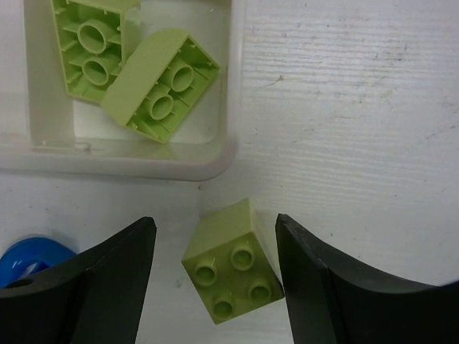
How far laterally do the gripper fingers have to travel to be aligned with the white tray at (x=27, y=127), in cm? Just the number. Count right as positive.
-8.0
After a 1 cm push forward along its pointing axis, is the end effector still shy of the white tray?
yes
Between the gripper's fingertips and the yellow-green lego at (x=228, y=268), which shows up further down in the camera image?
the yellow-green lego at (x=228, y=268)
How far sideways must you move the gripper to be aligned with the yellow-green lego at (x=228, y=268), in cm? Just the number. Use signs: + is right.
+0.6
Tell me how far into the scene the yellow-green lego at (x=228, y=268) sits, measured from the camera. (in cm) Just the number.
12.3
